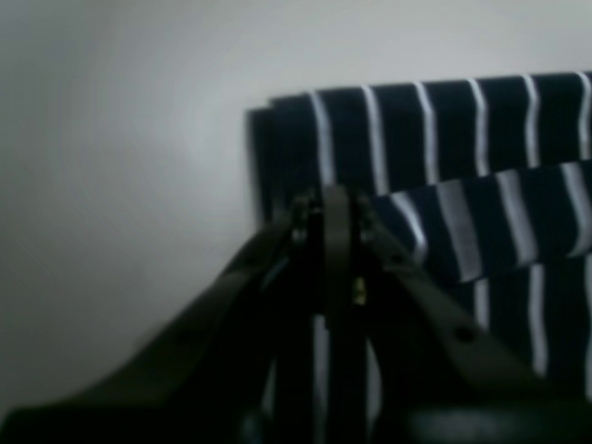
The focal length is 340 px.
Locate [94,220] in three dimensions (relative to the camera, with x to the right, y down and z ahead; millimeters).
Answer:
(-102, -1, 181)

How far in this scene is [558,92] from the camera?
168 mm

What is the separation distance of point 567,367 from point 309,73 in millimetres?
197

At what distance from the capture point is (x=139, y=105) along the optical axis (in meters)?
0.183

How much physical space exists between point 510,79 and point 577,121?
4.6 centimetres

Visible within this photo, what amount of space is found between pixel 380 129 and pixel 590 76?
12.1 cm

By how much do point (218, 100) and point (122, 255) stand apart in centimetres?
9.4

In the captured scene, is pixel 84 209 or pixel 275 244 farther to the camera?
pixel 84 209

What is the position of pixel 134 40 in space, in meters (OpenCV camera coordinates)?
(-0.084, -0.096, 0.185)

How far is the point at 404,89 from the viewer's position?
172 mm

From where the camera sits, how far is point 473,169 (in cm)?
17.3

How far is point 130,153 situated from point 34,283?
8.2 cm

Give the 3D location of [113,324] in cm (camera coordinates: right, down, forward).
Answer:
(-9.1, 5.2, 17.7)

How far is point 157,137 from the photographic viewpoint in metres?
0.181

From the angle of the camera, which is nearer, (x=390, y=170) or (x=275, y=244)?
(x=275, y=244)

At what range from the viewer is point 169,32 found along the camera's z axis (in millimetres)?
185

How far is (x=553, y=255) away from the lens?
0.162 m

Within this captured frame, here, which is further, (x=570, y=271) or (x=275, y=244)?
(x=570, y=271)

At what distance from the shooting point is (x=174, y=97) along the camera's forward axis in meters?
0.182

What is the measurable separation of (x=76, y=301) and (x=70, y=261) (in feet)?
0.067

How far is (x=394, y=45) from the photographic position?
179 millimetres
